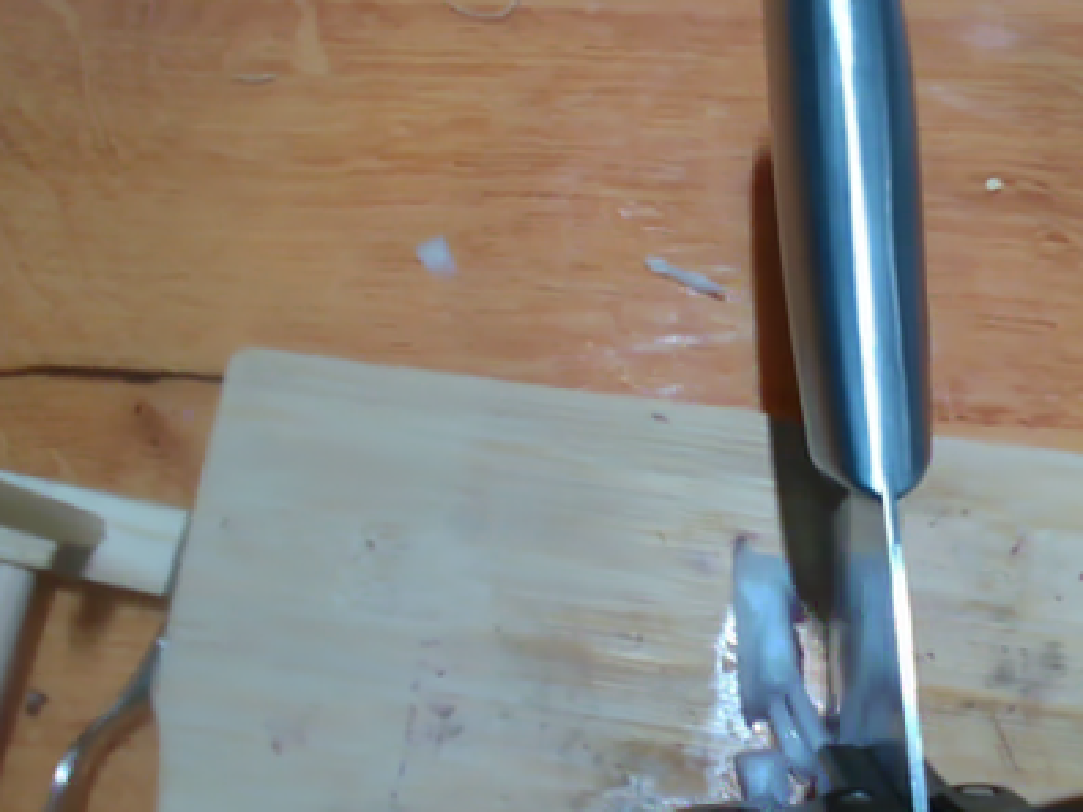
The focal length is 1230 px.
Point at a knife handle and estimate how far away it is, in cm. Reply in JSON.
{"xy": [851, 263], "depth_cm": 18.4}
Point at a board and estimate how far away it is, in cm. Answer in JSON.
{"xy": [452, 695], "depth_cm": 26.0}
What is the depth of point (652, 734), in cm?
25.6
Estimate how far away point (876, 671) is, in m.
0.183
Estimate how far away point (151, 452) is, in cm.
29.4
